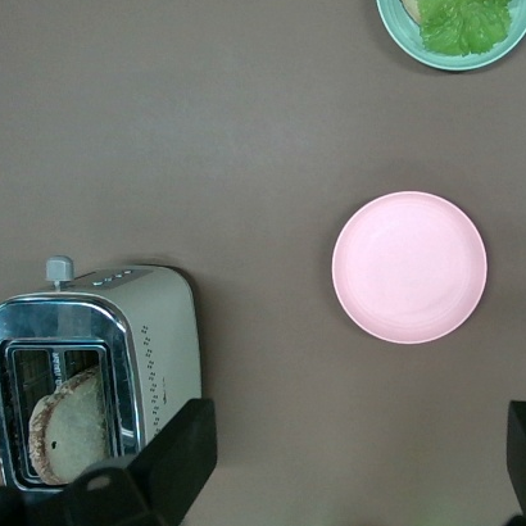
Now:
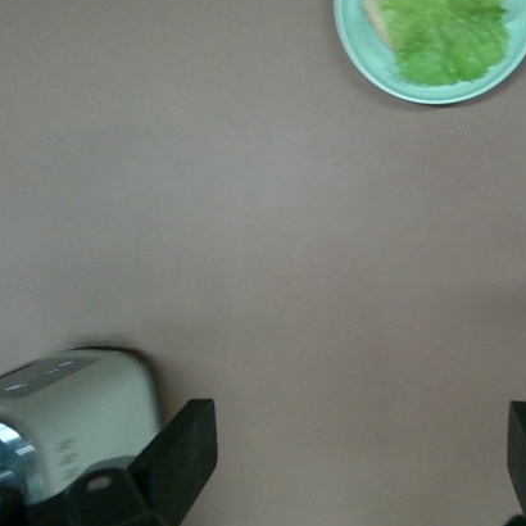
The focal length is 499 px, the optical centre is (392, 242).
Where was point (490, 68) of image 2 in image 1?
[495, 45]
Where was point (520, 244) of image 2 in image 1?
[510, 189]
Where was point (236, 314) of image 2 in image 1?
[271, 239]
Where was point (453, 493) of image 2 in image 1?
[445, 391]
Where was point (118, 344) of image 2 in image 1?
[163, 262]
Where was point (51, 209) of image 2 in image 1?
[107, 141]
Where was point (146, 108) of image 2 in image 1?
[200, 57]
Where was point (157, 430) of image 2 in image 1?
[197, 336]
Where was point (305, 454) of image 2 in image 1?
[325, 359]
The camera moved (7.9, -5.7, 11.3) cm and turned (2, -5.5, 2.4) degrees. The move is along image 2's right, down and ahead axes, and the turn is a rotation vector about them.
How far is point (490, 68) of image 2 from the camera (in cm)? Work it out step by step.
In image 1: (495, 45)
Lens distortion: small
Corrected for the turn = (495, 45) rotated by (-2, 5.5, -2.4) degrees = (536, 55)
Parallax in x = 536 - 490 = 46 px
Pixels from centre = 536 - 392 = 144 px
Depth = (focal length × move right - pixels from centre × move ahead) / parallax = (499 × 7.9 - 144 × 11.3) / 46 = (3942.1 - 1627.2) / 46 = 2314.9 / 46 = 50.3 cm
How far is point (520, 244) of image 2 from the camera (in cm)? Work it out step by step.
In image 1: (510, 189)
Lens distortion: small
Corrected for the turn = (510, 189) rotated by (-2, 5.5, -2.4) degrees = (559, 199)
Parallax in y = 199 - 244 = -45 px
Pixels from centre = 199 - 242 = -43 px
Depth = (focal length × move down - pixels from centre × move ahead) / parallax = (499 × (-5.7) - (-43) × 11.3) / (-45) = (-2844.3 - (-485.9)) / (-45) = -2358.4 / (-45) = 52.4 cm
